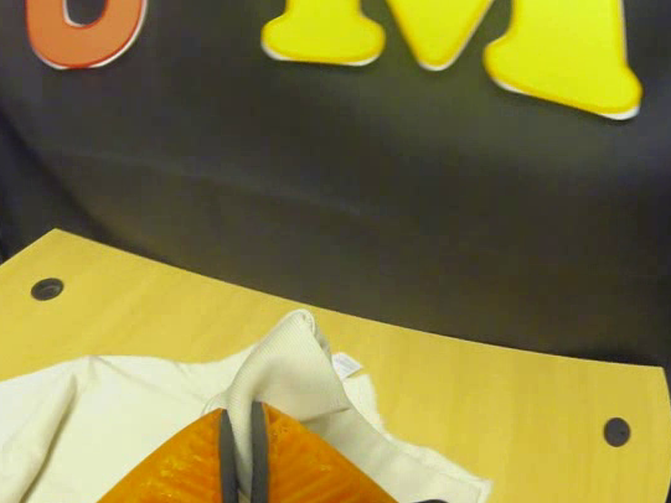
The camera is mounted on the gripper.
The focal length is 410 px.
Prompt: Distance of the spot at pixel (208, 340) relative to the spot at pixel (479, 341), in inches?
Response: Estimated: 14 in.

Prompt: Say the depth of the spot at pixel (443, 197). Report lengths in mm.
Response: Looks like 394 mm.

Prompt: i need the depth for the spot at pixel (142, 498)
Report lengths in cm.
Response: Looks like 7 cm.

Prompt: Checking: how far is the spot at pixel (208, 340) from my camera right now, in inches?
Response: Roughly 19 in from the viewpoint.

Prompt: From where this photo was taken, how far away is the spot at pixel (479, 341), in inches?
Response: The spot at pixel (479, 341) sits about 20 in away.

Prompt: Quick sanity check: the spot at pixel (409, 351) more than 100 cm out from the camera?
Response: no

